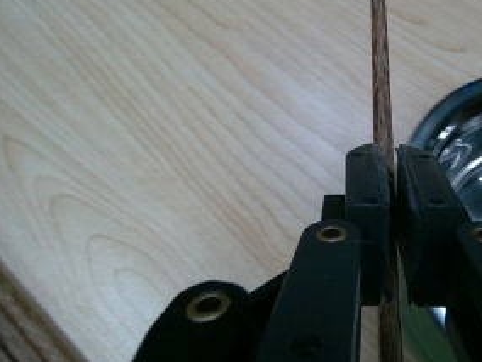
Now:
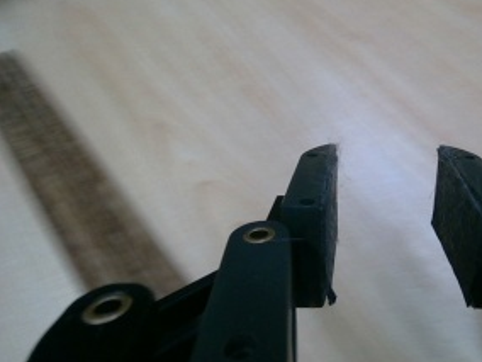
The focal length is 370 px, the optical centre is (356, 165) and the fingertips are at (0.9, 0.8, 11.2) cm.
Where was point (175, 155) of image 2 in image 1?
[25, 171]
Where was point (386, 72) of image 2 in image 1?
[258, 61]
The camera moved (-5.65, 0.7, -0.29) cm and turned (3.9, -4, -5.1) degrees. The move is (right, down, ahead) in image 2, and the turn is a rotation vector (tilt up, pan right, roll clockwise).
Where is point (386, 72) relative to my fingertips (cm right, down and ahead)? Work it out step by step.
Match in image 1: (258, 61)
Lens distortion: small
Corrected for the turn = (258, 61) rotated by (-3.9, 4, 5.1) degrees = (295, 82)
Shift in x = 295 - 386 = -91 px
Pixels from centre = 295 - 356 = -61 px
Depth = (focal length · move right - pixels from centre · move ahead) / shift = (370 · (-5.65) - (-61) · (-0.29)) / (-91) = (-2090.5 - 17.69) / (-91) = -2108.19 / (-91) = 23.2 cm
Right of the camera = (x - centre x) · depth / focal length = (386 - 356) · 23.2 / 370 = 1.9 cm
Down from the camera = (y - centre y) · depth / focal length = (72 - 165) · 23.2 / 370 = -5.8 cm
From the fingertips = (right, down, depth) - fingertips = (1.9, -5.8, 23.2) - (0.9, 0.8, 11.2) = (1.0, -6.6, 12.0) cm
Between the fingers? no
